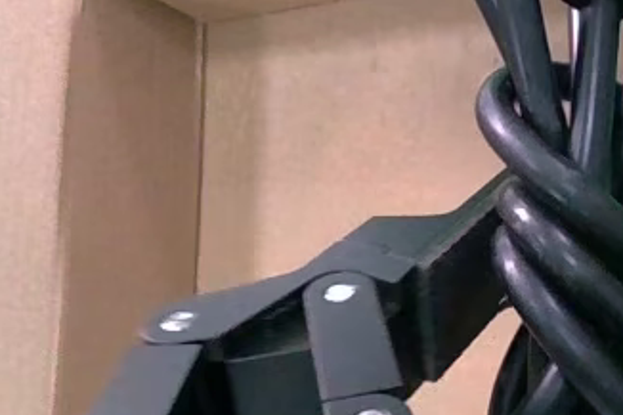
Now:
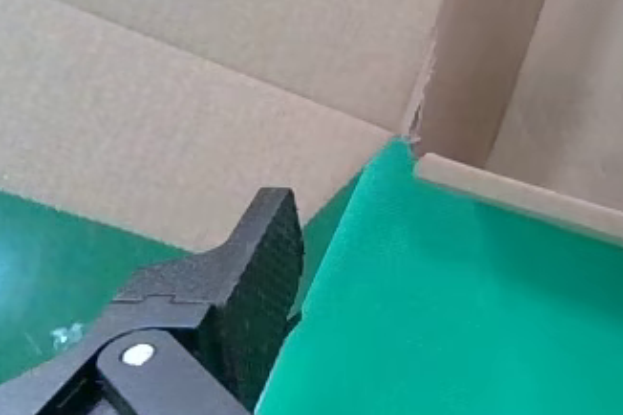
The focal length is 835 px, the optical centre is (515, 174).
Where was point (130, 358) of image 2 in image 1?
on the gripper
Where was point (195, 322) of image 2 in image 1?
on the gripper
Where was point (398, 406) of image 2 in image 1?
out of view
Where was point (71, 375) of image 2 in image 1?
on the gripper
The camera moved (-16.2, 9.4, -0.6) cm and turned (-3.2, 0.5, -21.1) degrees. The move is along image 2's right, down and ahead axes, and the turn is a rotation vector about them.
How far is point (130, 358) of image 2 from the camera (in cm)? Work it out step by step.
Match in image 1: it moves with the camera, so can't triangulate
Depth: about 10.4 cm
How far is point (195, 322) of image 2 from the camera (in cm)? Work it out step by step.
Match in image 1: it moves with the camera, so can't triangulate
Depth: about 11.4 cm
